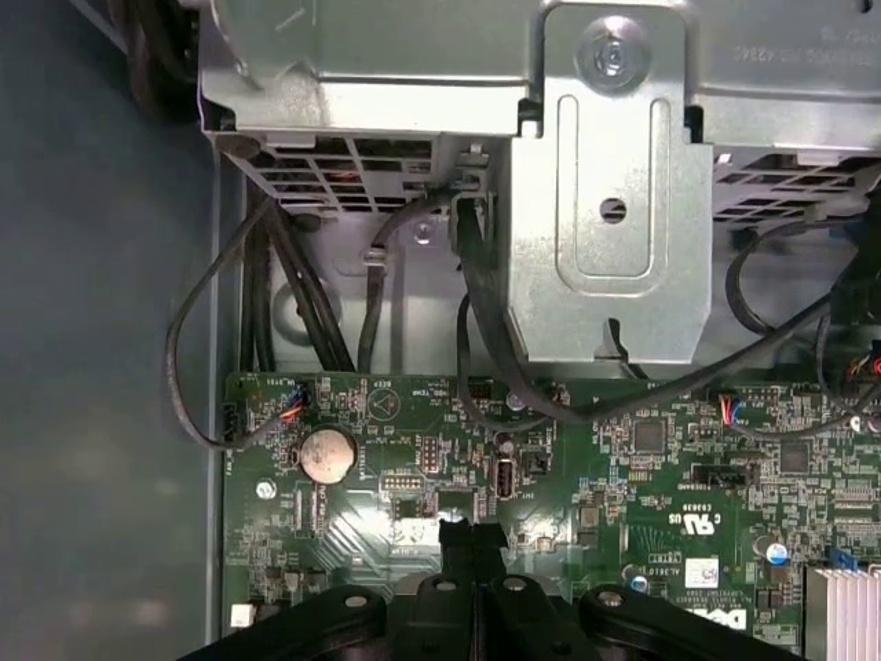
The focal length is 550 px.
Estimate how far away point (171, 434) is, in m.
0.171
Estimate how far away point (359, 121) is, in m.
0.130
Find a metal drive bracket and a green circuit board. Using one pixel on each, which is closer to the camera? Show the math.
Metal drive bracket: pixel (610, 212), depth ~ 12.9 cm
Green circuit board: pixel (655, 501), depth ~ 21.3 cm
Compare the depths: 12.9 < 21.3
Closer: metal drive bracket
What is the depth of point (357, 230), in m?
0.226
